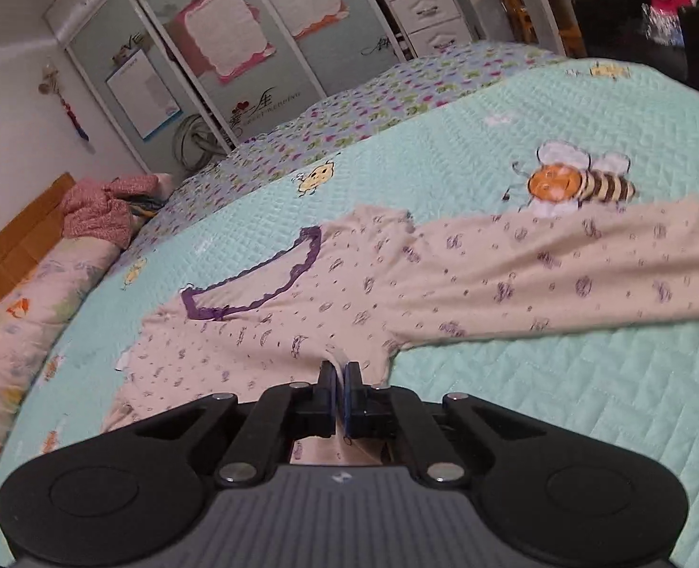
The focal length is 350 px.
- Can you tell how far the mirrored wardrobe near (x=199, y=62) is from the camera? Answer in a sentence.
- Along the camera's viewing axis, the mirrored wardrobe near (x=199, y=62) is 1775 mm out.
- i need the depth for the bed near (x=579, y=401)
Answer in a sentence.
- The distance between the lens and the bed near (x=579, y=401) is 148 mm.
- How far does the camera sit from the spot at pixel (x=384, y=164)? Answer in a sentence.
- The z-distance from the camera to the spot at pixel (x=384, y=164) is 502 mm.
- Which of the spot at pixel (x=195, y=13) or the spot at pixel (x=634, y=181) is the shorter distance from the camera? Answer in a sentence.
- Comparing how far the spot at pixel (x=195, y=13) and the spot at pixel (x=634, y=181) are from the camera, the nearer is the spot at pixel (x=634, y=181).
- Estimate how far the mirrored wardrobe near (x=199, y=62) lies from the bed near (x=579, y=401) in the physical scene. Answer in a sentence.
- Between the bed near (x=579, y=401) and the mirrored wardrobe near (x=199, y=62), the distance is 2440 mm.
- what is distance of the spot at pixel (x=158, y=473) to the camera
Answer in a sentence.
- The image puts the spot at pixel (x=158, y=473) at a depth of 52 mm.
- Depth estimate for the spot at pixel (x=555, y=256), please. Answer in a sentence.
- The distance between the lens and the spot at pixel (x=555, y=256) is 217 mm.
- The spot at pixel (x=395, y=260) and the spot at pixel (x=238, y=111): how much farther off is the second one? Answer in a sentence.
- Depth-wise, the spot at pixel (x=238, y=111) exceeds the spot at pixel (x=395, y=260) by 1719 mm.
